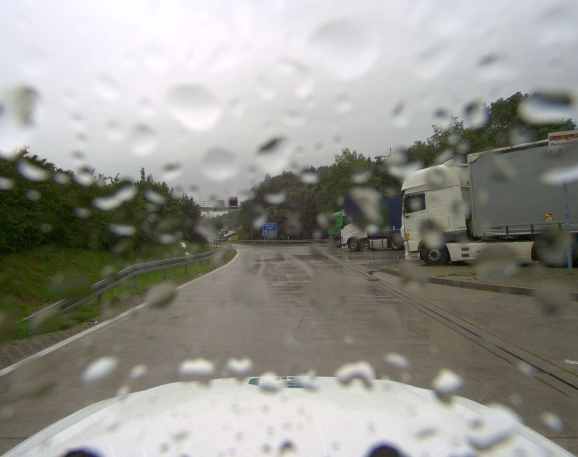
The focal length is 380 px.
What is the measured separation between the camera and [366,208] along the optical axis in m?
30.5

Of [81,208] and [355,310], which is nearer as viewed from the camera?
[355,310]

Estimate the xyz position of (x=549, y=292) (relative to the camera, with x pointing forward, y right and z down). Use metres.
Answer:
(8.03, 5.32, 1.29)

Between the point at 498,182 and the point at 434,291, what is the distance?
589 centimetres

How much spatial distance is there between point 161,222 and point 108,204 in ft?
22.0

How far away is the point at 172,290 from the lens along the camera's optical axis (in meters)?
10.6

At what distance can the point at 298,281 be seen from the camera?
480 inches

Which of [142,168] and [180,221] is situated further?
[180,221]

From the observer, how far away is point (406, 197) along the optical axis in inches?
596

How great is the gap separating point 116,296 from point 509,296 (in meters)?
9.11

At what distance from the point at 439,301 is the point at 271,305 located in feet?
11.8

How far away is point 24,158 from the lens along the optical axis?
1230 cm

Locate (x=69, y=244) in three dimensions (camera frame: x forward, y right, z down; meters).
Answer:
(14.77, -8.70, 0.62)

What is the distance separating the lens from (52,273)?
465 inches

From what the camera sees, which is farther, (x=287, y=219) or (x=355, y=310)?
(x=287, y=219)

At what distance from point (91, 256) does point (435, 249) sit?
1345 centimetres

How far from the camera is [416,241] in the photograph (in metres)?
15.3

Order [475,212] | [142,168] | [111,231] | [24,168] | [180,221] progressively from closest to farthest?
[24,168] → [475,212] → [111,231] → [142,168] → [180,221]

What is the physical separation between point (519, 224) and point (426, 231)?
10.4ft

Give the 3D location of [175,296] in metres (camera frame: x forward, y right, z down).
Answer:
(9.59, -2.90, 1.70)

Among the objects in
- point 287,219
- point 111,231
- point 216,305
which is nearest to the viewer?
point 216,305

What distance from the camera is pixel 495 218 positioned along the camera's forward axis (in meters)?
13.2

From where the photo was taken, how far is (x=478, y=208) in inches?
533
